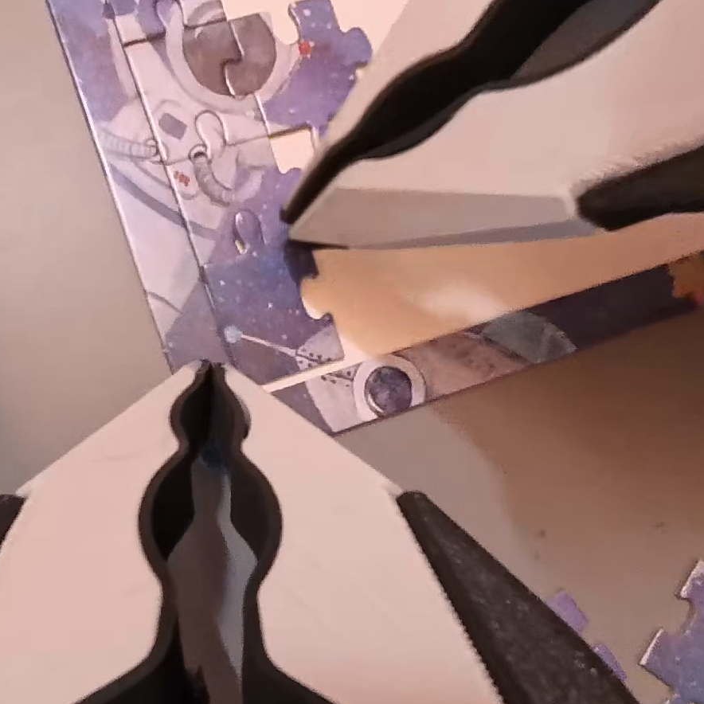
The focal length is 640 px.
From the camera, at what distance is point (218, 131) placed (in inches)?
6.60

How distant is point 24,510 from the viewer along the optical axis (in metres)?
0.082

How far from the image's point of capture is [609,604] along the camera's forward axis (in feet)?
0.563

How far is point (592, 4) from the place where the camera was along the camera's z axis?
13.2 cm

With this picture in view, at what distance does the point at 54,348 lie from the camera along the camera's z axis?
14.6 centimetres

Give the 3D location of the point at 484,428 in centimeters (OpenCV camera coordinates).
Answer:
(3.1, 2.2, 17.2)

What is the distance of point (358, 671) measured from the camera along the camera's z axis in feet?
0.221

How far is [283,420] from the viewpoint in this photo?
11.1 cm

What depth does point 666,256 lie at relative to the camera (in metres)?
0.195

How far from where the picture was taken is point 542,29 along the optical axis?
0.415 feet
